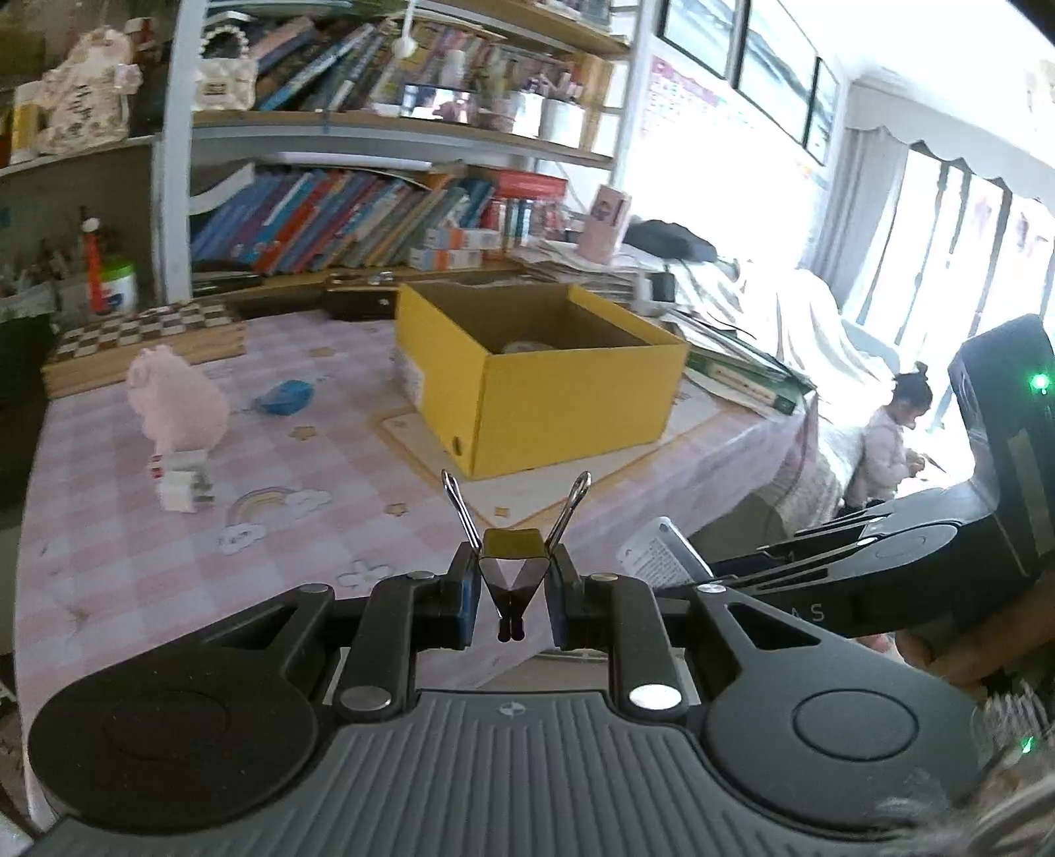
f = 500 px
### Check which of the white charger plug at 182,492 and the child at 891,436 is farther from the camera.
child

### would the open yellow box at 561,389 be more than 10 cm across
yes

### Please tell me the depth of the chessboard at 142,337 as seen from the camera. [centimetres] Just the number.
48.2

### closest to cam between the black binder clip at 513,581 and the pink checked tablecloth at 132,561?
black binder clip

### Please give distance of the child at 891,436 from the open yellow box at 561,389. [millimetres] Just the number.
1618

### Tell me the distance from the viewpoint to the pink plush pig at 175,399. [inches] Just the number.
13.7

